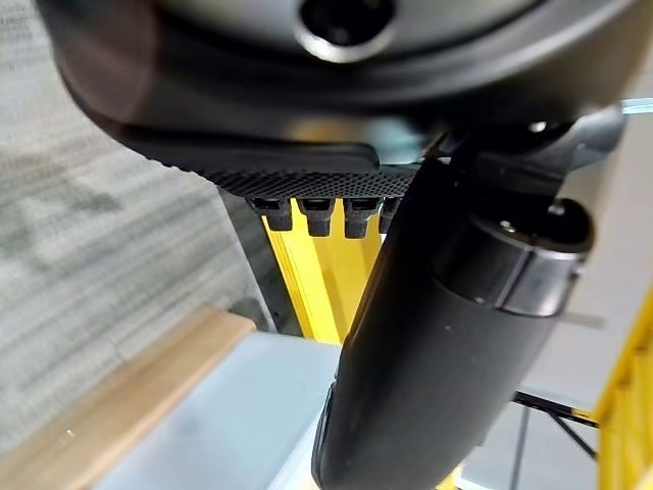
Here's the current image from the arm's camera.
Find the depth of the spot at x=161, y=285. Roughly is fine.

28 inches

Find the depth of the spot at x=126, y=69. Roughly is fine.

2 inches

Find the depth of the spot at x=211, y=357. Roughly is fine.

24 inches

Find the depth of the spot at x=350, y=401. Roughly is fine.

3 inches

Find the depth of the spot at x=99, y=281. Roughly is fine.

24 inches

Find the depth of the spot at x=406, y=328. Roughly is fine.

2 inches

